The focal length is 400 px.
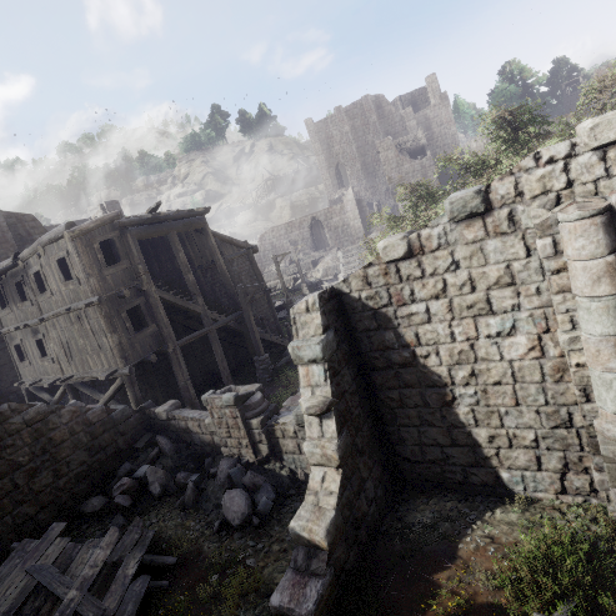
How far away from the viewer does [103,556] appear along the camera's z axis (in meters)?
9.36

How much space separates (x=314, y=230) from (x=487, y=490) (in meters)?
40.5

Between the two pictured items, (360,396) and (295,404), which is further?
(295,404)

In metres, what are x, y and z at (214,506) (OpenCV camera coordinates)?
(-2.64, 5.50, 11.17)

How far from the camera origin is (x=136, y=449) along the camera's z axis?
13862 millimetres

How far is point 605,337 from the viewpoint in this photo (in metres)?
6.59

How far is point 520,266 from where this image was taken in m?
7.33

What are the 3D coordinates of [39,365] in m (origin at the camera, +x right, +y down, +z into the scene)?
(-12.80, 2.72, 18.22)

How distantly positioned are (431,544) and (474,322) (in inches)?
173

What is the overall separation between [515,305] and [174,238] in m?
14.4

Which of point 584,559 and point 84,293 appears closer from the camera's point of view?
point 584,559

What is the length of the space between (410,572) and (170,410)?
9459mm

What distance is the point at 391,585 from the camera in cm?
756

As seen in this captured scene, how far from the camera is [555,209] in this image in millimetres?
6605

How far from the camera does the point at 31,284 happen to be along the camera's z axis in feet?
54.3

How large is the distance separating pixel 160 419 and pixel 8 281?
10.7 metres

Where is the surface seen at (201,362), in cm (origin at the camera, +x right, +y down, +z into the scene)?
(-555, 282, 2046)

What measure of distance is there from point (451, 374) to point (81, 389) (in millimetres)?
15506

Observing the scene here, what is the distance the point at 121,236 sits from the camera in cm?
1570

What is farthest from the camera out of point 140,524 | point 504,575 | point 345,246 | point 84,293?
point 345,246

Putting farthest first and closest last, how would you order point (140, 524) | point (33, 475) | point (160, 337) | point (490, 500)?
point (160, 337) → point (33, 475) → point (140, 524) → point (490, 500)

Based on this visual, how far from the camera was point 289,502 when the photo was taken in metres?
10.8

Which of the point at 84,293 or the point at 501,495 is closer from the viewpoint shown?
the point at 501,495
